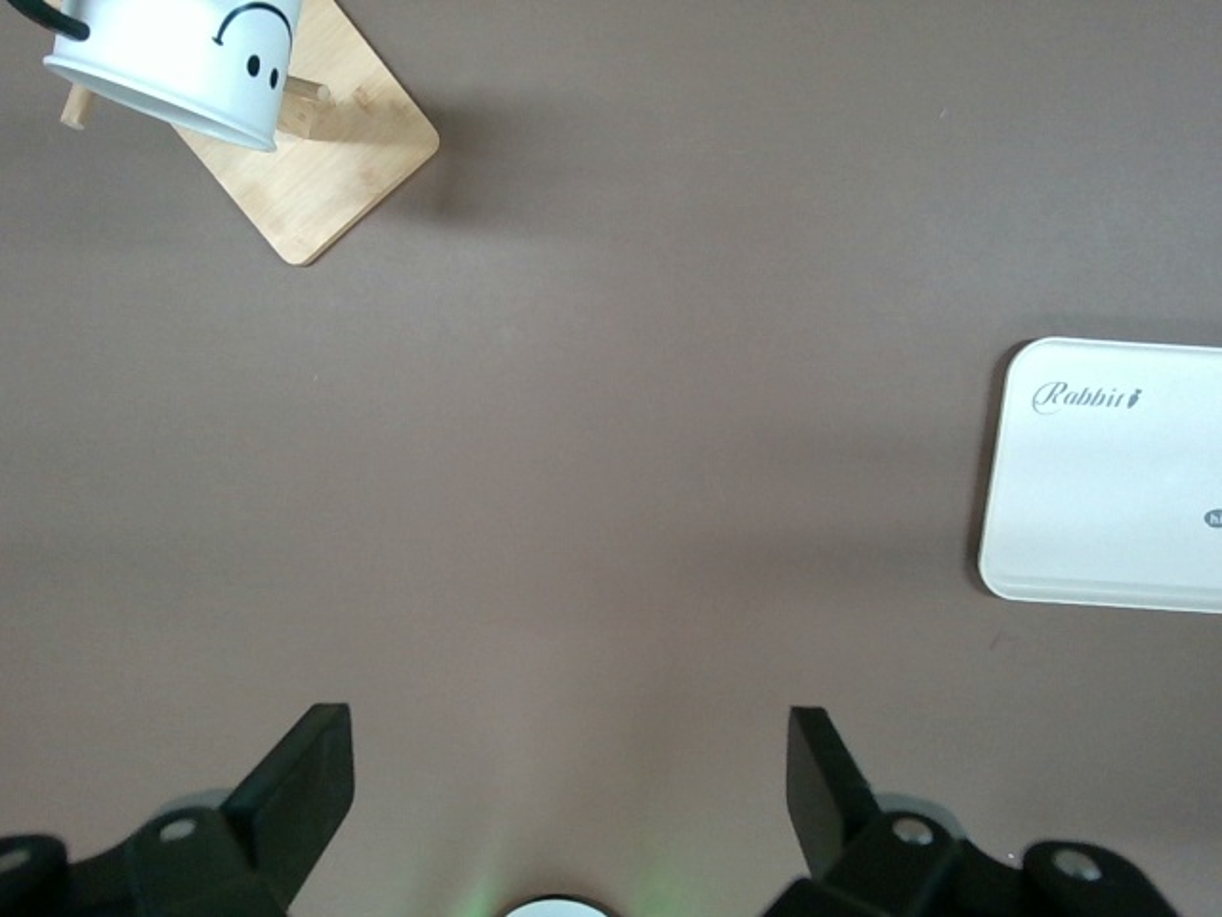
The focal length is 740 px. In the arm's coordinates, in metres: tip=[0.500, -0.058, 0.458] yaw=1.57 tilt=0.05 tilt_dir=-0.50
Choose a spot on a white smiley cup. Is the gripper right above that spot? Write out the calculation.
White smiley cup: pixel (201, 65)
Spot straight below the gripper: (619, 466)
Error right in the picture ≈ -0.169 m
Error up in the picture ≈ 0.215 m
Picture right, in the arm's axes = (cos(yaw), sin(yaw)) = (cos(1.57), sin(1.57)) = (0.001, 1.000)
Picture up, in the arm's axes = (-sin(yaw), cos(yaw)) = (-1.000, 0.001)
Move = error right × picture right + error up × picture up = -0.169 × (0.001, 1.000) + 0.215 × (-1.000, 0.001) = (-0.215, -0.169) m
Goal = tip + move = (0.500, -0.058) + (-0.215, -0.169) = (0.285, -0.227) m
Length of the move = √((-0.215)² + (-0.169)²) = 0.273 m
Lined up (within 0.02 m)? 0.273 ≥ 0.02, so no
